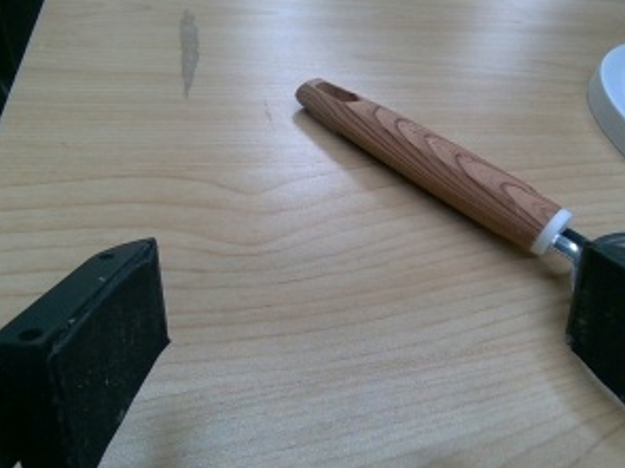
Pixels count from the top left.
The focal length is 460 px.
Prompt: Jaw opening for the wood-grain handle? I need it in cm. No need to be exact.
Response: 2 centimetres

